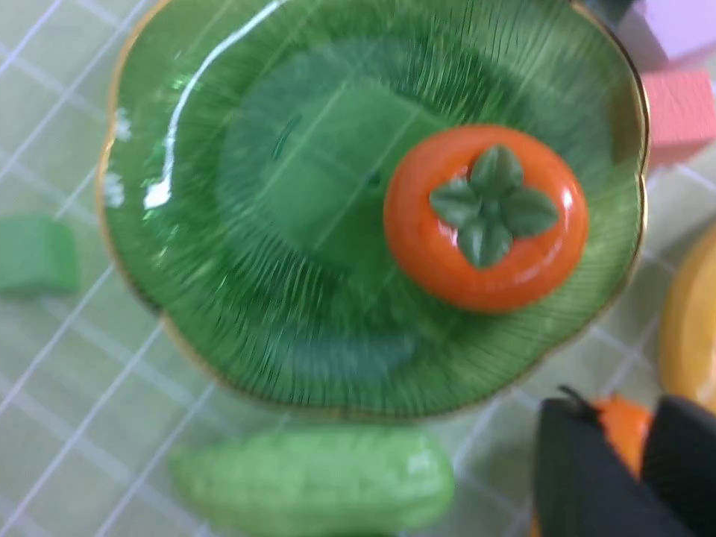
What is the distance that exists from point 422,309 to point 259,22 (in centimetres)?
17.3

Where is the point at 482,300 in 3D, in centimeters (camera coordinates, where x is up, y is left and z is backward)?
(-1.3, -5.0, -27.3)

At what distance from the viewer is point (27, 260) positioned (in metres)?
0.317

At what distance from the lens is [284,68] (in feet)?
1.220

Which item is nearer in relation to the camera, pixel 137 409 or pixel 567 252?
pixel 567 252

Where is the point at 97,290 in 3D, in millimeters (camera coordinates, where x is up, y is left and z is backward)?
(-12, 137, -354)

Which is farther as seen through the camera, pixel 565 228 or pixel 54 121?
pixel 54 121

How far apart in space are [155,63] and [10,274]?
0.124 meters

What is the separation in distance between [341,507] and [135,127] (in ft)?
0.678

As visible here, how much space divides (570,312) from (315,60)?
0.636ft

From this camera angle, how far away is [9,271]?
31.8 cm

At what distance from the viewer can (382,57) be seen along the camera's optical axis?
0.362 m

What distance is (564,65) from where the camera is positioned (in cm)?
31.4

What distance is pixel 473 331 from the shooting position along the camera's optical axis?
12.50 inches

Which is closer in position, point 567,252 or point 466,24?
point 567,252

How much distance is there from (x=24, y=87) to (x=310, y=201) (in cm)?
18.3

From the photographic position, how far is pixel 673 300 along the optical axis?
31.4cm

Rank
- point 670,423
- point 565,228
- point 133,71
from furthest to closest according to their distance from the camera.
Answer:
point 133,71 → point 565,228 → point 670,423

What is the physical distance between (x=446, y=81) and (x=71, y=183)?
0.689 ft

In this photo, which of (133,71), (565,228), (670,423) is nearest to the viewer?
(670,423)

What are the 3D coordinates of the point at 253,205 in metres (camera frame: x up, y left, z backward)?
(0.033, 0.055, -0.356)

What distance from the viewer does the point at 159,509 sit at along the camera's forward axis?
0.333 meters

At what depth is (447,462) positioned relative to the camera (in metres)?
0.302
